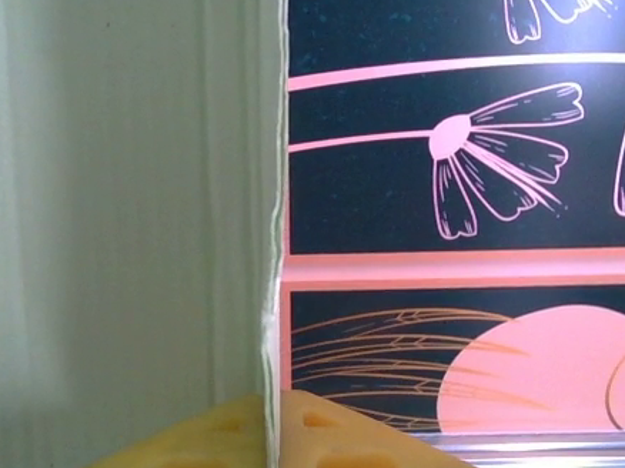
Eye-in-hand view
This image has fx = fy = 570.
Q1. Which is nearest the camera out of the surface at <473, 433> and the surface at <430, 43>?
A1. surface at <430, 43>

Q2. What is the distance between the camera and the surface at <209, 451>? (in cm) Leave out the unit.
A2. 7.2

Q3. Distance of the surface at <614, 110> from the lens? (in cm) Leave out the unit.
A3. 47.9

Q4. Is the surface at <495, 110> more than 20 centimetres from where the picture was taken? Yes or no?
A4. Yes.

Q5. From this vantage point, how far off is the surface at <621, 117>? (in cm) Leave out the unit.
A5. 48.2

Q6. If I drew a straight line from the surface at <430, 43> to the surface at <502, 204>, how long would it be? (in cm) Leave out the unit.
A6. 16.5

